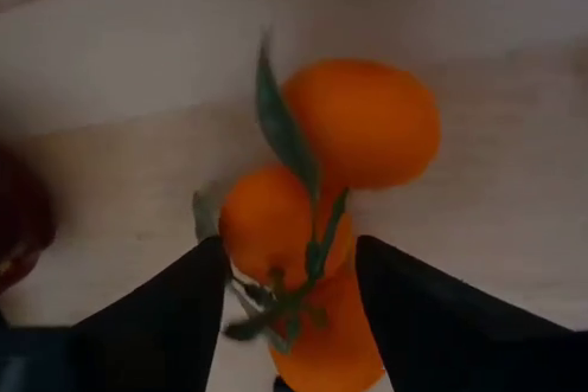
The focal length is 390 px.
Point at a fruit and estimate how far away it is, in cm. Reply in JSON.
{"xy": [360, 103], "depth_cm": 8.9}
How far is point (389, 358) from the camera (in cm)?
8.5
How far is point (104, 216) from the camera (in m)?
0.17
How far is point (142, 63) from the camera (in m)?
0.14
